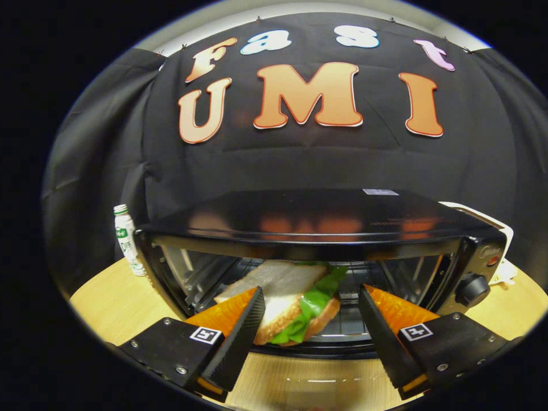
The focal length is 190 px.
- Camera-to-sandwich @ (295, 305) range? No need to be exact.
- Around 13 cm.
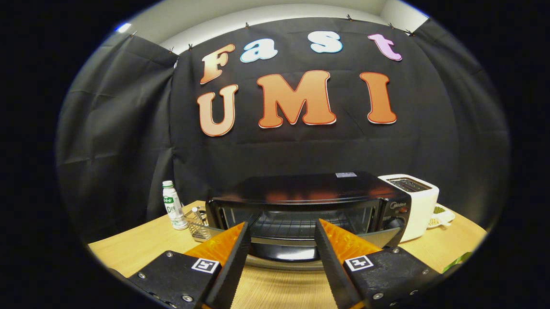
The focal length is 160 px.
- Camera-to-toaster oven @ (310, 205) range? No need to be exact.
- Around 18 cm.
